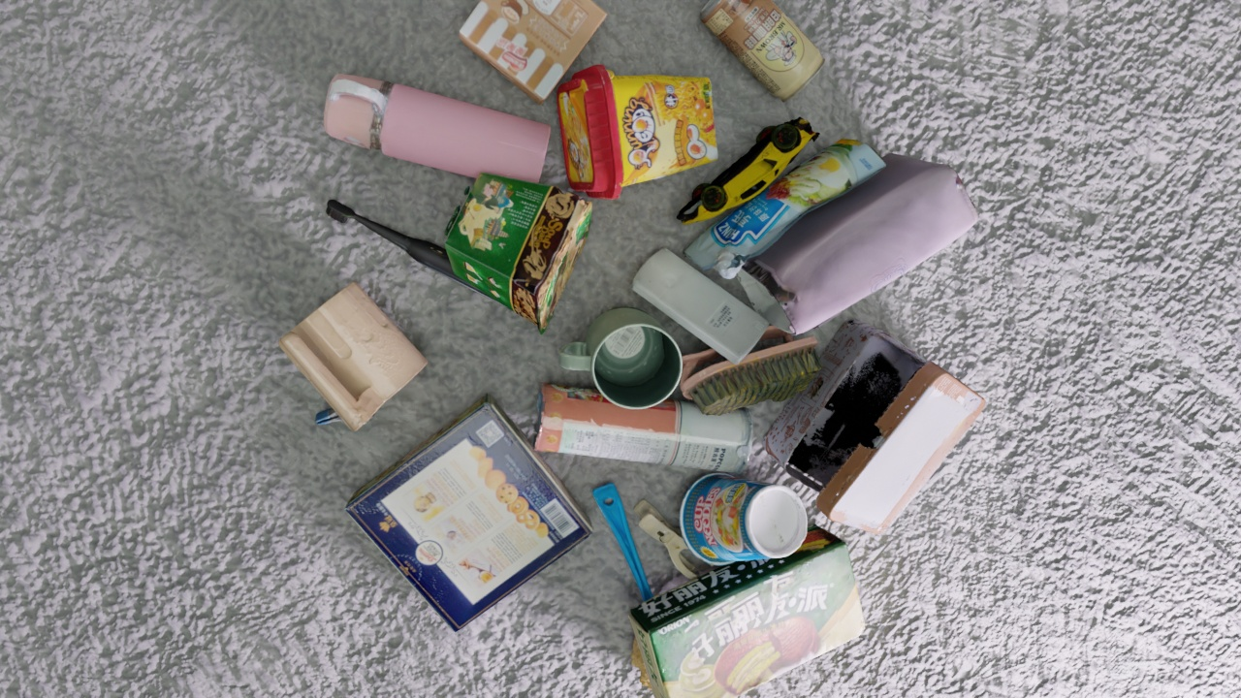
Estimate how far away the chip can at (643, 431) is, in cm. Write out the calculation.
Edges: (539, 417), (752, 440)
True size across the view ≈ 21.7 cm
Size in the image = √((752 − 539)² + (440 − 417)²) = 214 px
Focal length ≈ 890 px
Depth = focal length × true size / size in the image = 890 × 21.7 / 214 = 90.2 cm
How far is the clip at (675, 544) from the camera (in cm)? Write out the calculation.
Edges: (636, 504), (698, 575)
True size across the view ≈ 10.3 cm
Size in the image = √((698 − 636)² + (575 − 504)²) = 94 px
Depth = focal length × true size / size in the image = 890 × 10.3 / 94 = 97.5 cm
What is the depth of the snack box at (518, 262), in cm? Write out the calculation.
Edges: (551, 185), (497, 301)
True size across the view ≈ 11.9 cm
Size in the image = √((551 − 497)² + (301 − 185)²) = 128 px
Depth = focal length × true size / size in the image = 890 × 11.9 / 128 = 82.7 cm
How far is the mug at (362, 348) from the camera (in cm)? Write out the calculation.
Edges: (311, 312), (390, 399)
True size across the view ≈ 10.9 cm
Size in the image = √((390 − 311)² + (399 − 312)²) = 118 px
Depth = focal length × true size / size in the image = 890 × 10.9 / 118 = 82.2 cm
